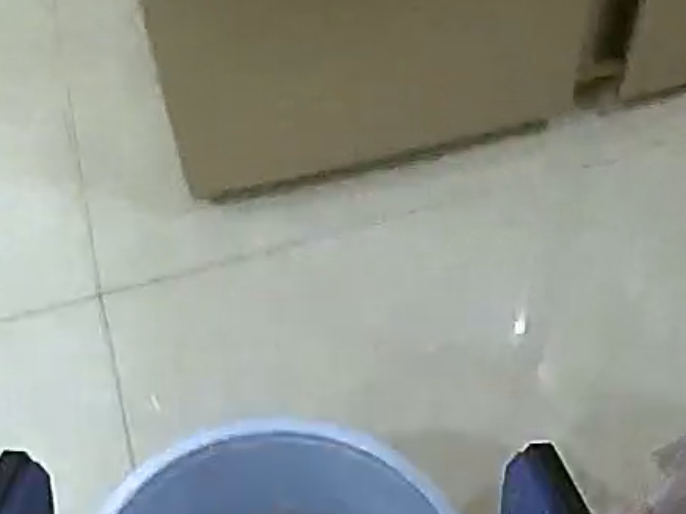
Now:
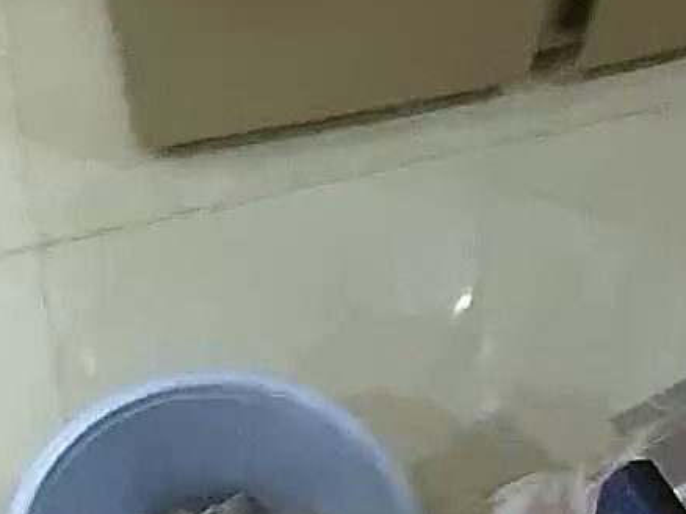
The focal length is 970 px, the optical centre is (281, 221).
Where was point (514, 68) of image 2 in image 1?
[557, 100]
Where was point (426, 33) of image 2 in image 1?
[469, 72]
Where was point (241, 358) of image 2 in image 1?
[300, 399]
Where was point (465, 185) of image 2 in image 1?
[515, 220]
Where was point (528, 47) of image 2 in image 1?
[570, 79]
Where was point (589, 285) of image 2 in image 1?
[640, 314]
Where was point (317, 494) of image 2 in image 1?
out of view
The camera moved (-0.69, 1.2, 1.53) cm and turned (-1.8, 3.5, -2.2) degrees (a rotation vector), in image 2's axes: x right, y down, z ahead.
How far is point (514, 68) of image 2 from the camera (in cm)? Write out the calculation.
In image 1: (557, 100)
Lens distortion: too large to triangulate
Depth by eye: about 97.1 cm
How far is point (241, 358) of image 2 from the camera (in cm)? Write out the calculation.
In image 1: (300, 399)
Lens distortion: small
Corrected for the turn = (300, 399) rotated by (1.8, -3.5, 2.2) degrees = (235, 367)
Shift in y = 367 - 358 = 9 px, too small to triangulate
Depth by eye: about 85.1 cm
